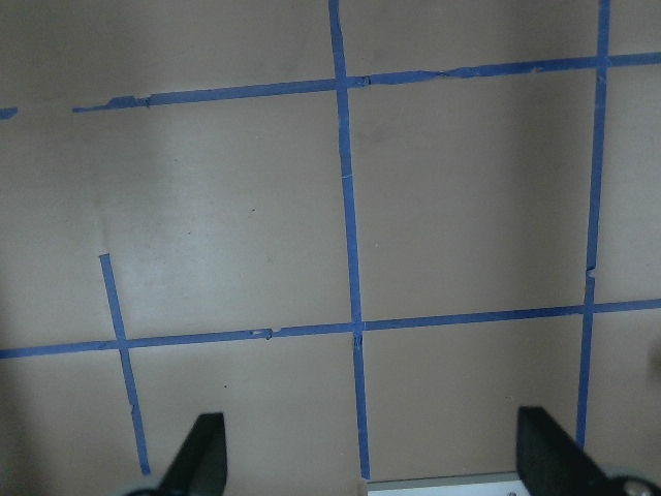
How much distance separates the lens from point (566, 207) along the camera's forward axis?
0.467 metres

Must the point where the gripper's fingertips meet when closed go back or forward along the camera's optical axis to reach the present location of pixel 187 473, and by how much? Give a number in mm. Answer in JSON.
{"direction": "back", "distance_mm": 48}

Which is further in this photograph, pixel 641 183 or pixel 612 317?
pixel 612 317

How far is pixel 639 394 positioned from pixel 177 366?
501 millimetres

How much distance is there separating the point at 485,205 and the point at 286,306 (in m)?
0.223

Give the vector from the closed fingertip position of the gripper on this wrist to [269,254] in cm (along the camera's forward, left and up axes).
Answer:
(32.0, 7.5, 5.1)

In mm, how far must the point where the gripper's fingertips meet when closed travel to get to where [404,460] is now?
428

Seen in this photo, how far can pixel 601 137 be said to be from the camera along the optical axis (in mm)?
451

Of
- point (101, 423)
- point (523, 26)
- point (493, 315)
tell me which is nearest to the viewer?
point (523, 26)

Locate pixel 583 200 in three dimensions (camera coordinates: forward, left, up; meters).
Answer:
(0.466, -0.243, 0.046)

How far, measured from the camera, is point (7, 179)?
0.462 m

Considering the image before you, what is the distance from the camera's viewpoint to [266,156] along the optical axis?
17.95 inches

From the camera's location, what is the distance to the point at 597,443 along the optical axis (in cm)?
53.6

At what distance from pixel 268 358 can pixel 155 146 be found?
9.49 inches

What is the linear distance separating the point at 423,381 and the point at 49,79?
1.551 feet

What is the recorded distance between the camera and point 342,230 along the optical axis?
47.4cm

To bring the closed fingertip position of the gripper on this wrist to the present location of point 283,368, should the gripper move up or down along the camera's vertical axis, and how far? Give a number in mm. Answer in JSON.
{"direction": "down", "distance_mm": 71}

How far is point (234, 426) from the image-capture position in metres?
0.531

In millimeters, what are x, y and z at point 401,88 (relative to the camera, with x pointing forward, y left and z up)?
(440, -63, 146)

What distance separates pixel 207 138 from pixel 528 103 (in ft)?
0.985

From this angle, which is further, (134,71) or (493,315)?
(493,315)

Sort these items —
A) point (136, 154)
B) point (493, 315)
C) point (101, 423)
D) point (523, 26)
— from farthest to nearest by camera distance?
point (101, 423) > point (493, 315) > point (136, 154) > point (523, 26)

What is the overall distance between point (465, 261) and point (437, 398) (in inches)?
6.12

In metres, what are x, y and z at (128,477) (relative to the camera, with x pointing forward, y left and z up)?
(0.548, 0.234, -0.263)

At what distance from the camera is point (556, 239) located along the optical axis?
1.560 ft

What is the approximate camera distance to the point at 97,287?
1.606ft

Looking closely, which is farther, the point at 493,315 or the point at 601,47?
the point at 493,315
